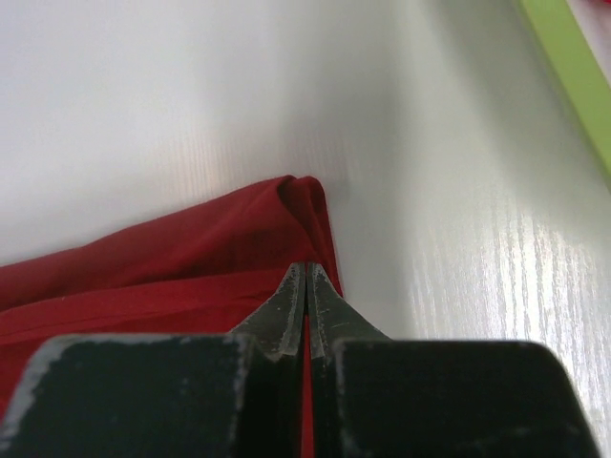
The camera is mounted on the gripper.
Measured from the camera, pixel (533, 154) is 168 millimeters away.
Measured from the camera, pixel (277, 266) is 207 millimeters away.
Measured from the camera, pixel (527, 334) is 174 millimeters away.
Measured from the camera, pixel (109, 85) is 246 millimeters away.
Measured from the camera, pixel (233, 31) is 213 millimeters away.
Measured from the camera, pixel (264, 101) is 209 millimeters away.
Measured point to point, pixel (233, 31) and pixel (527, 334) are 223 millimeters apart.
